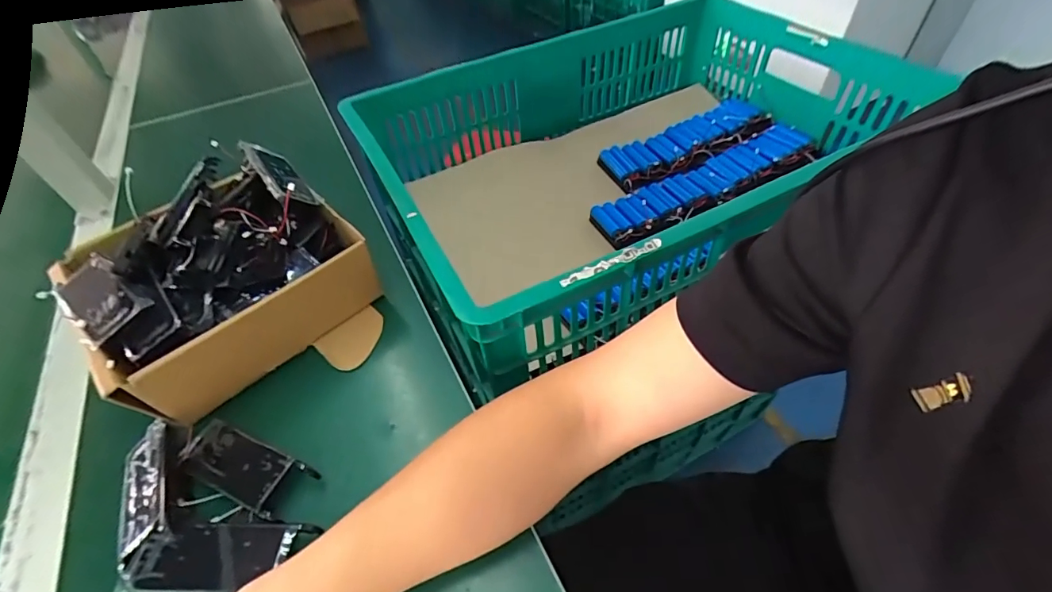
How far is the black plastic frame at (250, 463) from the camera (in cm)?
34.1
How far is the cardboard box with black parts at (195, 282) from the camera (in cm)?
42.0
